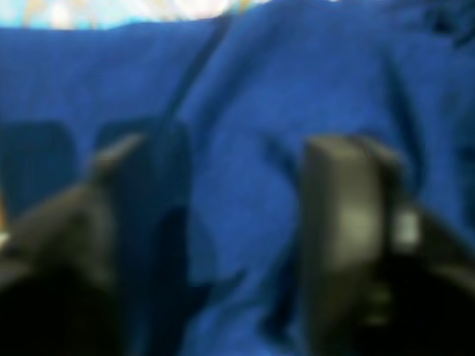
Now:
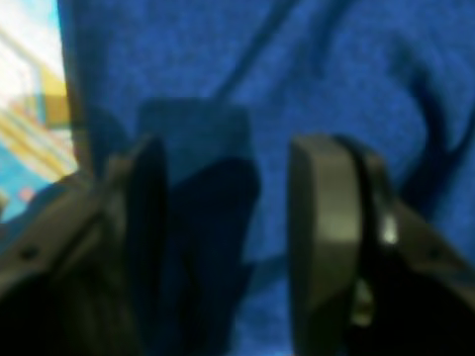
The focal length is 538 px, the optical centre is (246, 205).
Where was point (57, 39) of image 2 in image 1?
out of view
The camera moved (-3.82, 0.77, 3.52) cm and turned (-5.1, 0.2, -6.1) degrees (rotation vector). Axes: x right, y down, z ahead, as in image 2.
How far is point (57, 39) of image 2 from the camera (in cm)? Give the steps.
Match in image 1: out of view, so can't triangulate
Depth by eye ≈ 15.8 cm
